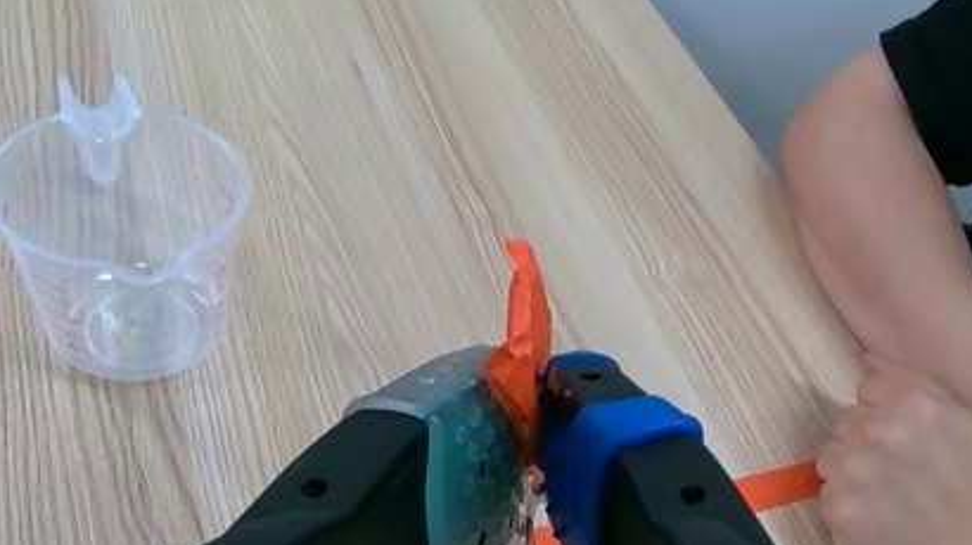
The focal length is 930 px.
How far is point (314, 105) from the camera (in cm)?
54.7
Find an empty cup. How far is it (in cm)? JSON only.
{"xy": [114, 242], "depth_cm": 42.3}
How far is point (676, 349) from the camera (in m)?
0.505
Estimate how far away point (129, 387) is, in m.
0.397
